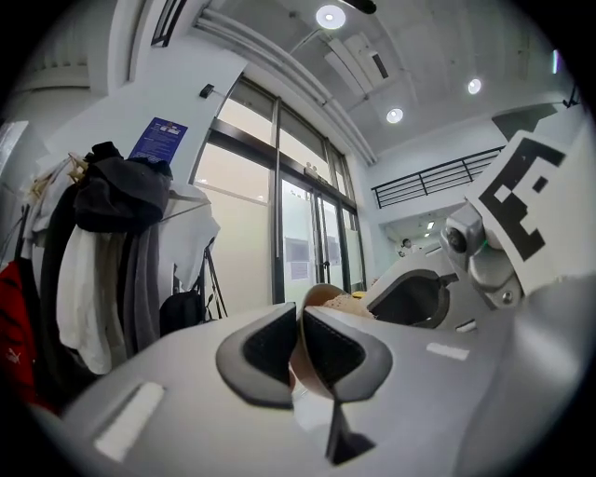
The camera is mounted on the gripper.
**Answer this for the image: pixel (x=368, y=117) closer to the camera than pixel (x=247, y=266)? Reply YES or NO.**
NO.

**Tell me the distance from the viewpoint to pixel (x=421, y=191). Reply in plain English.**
It's about 10.7 ft away.

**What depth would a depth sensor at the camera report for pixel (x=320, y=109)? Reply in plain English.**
That's 8.5 ft.

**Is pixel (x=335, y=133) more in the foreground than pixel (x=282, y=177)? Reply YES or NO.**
NO.

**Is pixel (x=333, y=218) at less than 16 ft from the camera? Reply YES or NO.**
YES.

